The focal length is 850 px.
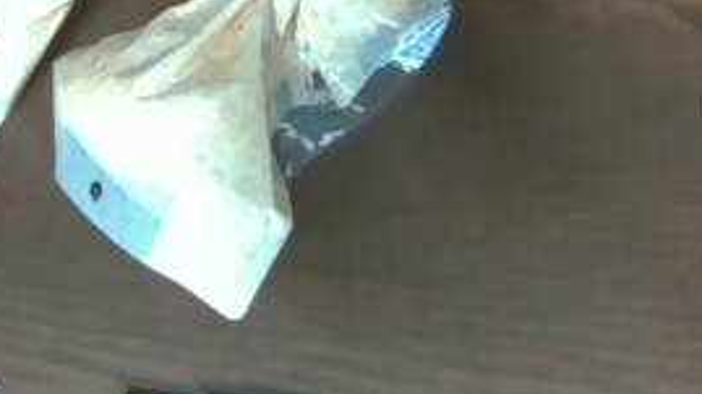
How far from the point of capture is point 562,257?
368 millimetres

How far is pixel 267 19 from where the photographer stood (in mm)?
343

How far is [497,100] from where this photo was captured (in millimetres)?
385

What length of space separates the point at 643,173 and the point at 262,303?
17.9 cm

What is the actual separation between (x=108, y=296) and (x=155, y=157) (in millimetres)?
72

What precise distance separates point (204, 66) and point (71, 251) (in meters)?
0.101

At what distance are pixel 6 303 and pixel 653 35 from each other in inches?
12.29

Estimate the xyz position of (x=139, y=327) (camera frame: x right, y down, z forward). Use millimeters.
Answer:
(-85, 52, 357)

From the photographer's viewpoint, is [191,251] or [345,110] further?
[345,110]

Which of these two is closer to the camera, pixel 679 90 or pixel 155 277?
pixel 155 277

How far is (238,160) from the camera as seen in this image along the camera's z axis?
0.313 m

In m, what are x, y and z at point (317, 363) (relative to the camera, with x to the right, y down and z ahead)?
(-0.013, 0.068, 0.355)

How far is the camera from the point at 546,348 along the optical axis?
359mm

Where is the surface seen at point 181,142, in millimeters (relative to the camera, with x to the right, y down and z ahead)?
(-62, -21, 317)

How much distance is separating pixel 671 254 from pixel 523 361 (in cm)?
8.3

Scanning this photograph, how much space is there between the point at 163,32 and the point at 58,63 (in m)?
0.051

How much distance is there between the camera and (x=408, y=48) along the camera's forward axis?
0.380 m

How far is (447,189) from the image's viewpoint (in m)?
0.374

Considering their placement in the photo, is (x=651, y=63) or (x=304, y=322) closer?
(x=304, y=322)

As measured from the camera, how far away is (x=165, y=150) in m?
0.320

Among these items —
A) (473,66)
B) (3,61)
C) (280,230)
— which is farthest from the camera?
(473,66)

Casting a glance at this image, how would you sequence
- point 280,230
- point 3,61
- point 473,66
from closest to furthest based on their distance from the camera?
point 280,230
point 3,61
point 473,66

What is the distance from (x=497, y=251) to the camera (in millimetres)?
368
